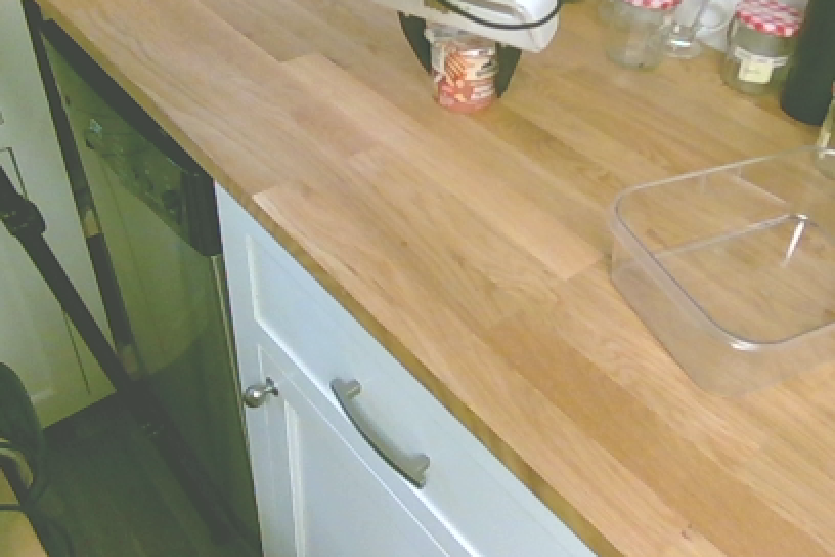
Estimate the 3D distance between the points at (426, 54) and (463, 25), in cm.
9.0
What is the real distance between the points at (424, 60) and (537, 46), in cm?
16.3
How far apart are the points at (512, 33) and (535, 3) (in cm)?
5.0
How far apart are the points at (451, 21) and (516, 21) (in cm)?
7.6
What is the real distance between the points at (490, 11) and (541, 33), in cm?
5.2
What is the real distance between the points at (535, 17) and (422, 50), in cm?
17.7
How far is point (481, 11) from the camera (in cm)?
74.2
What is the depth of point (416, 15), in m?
0.805
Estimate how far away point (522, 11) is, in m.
0.705
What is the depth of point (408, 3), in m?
0.784
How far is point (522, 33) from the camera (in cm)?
73.9
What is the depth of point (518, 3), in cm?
69.9
